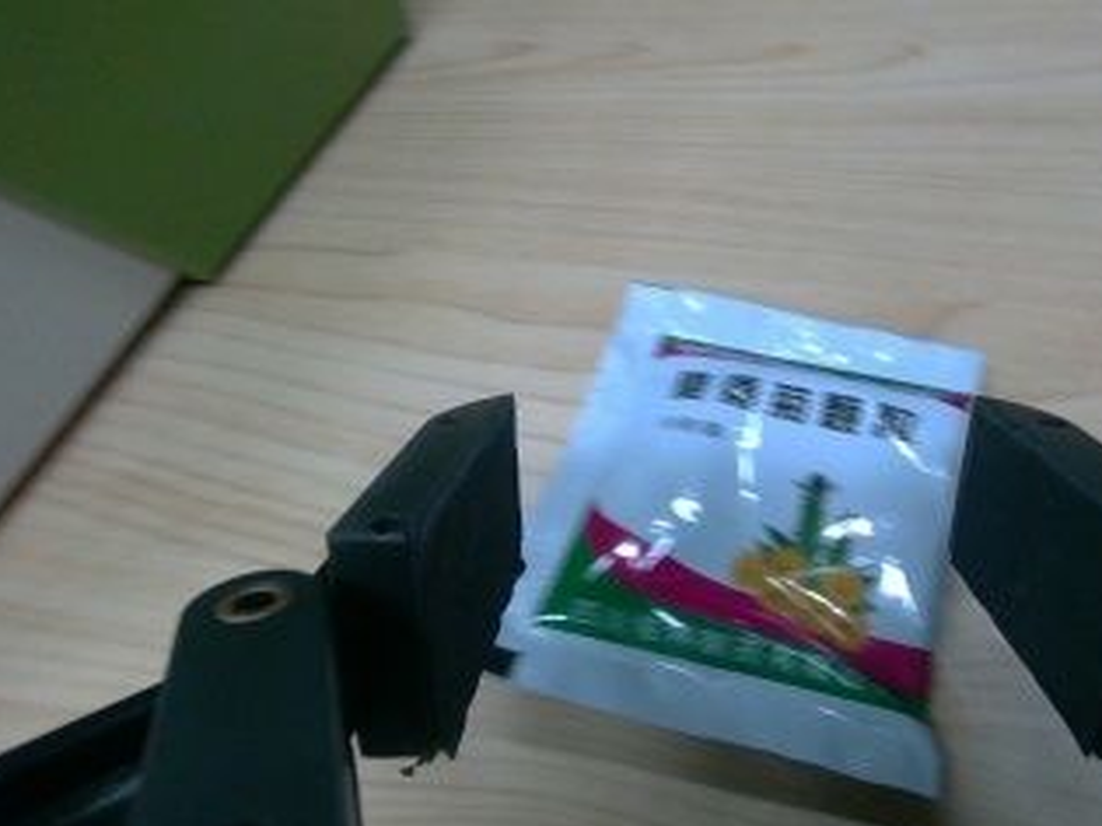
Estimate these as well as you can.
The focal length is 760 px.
To pick up the sachet at <771, 526>, how wide is it across? Roughly is fine.
68 mm.
